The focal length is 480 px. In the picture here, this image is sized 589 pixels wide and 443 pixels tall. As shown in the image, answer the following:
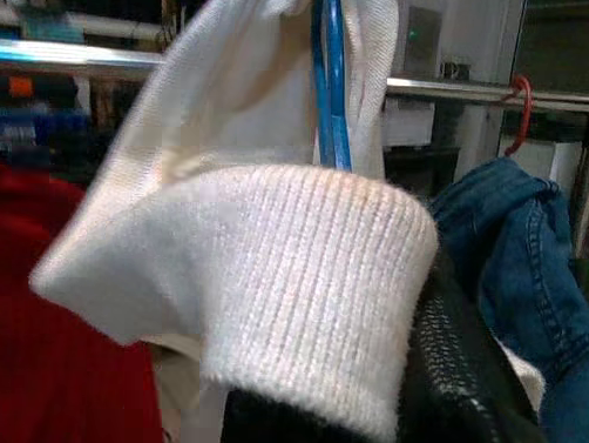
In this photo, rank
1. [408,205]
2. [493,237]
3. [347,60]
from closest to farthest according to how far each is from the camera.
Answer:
1. [408,205]
2. [347,60]
3. [493,237]

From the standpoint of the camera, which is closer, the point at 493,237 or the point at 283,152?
the point at 283,152

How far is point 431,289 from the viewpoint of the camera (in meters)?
0.066

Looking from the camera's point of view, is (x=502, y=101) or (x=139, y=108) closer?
(x=139, y=108)

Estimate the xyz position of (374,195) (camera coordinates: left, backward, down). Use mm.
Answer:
(-10, -59, -3)

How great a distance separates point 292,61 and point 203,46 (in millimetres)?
27

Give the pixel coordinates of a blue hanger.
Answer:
[330,62]

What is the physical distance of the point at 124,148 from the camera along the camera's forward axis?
0.474ft

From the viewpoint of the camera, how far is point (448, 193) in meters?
0.429

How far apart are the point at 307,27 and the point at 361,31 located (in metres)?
0.016

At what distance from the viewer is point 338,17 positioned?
0.119 m

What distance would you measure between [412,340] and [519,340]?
0.324 meters

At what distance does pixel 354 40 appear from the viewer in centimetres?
13.1

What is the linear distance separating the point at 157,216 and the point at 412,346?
0.139 ft

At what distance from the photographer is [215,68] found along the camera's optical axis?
0.143 metres

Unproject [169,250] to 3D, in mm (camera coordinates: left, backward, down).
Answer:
(19, -73, 4)

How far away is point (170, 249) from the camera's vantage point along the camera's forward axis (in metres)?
0.073

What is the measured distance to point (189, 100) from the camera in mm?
147
